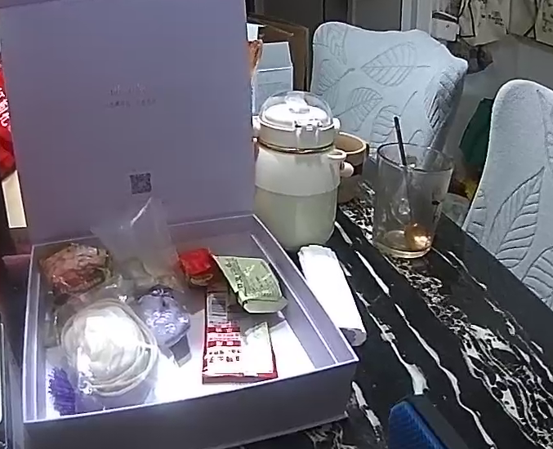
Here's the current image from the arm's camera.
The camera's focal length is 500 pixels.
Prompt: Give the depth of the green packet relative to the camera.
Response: approx. 434 mm

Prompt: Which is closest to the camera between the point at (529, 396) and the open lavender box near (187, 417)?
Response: the open lavender box near (187, 417)

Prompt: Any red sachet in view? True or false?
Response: true

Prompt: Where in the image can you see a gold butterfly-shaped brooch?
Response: There isn't a gold butterfly-shaped brooch in this view.

